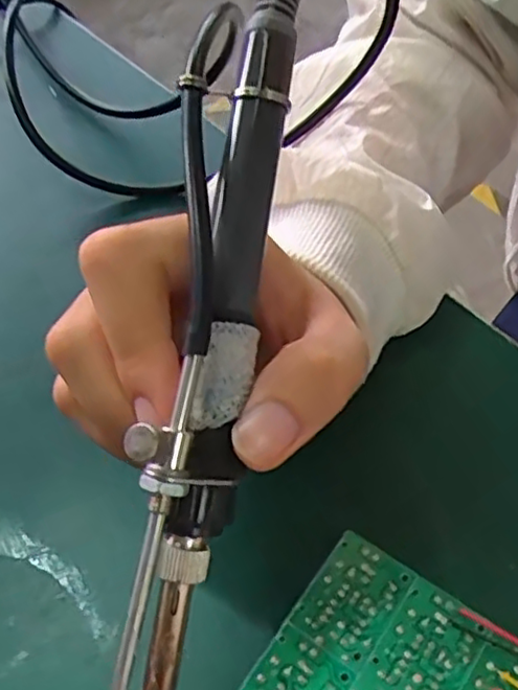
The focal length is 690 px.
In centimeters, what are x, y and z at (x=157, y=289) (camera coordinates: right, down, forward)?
(-2.2, -1.2, 15.1)

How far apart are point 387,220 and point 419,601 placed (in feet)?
0.422

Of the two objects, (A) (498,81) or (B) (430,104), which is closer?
(B) (430,104)

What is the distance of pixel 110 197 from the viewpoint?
0.321 metres

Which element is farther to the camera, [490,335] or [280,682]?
[490,335]

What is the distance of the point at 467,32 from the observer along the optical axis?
1.013ft

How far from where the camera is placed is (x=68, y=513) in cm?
23.8

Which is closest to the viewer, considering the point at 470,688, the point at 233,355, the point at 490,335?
the point at 233,355

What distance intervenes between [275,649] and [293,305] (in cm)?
10.1

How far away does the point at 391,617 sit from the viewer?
202 mm

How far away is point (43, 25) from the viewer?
0.390 meters

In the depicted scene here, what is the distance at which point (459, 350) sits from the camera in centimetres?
27.2

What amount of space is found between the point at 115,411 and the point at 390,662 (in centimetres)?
11.0

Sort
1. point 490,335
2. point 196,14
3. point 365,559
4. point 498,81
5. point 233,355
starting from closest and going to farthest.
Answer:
point 233,355, point 365,559, point 490,335, point 498,81, point 196,14

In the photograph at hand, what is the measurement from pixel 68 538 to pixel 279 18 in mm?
175

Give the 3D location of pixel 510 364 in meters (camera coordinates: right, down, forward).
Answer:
(0.099, 0.008, 0.271)

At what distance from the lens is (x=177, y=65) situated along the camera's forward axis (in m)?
1.729

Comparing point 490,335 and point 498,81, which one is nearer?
point 490,335

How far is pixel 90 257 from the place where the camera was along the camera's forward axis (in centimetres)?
14.9

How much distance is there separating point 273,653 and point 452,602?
0.184 feet

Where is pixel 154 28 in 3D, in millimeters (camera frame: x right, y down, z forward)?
(-239, -721, 1620)

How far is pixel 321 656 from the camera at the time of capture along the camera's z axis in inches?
7.73
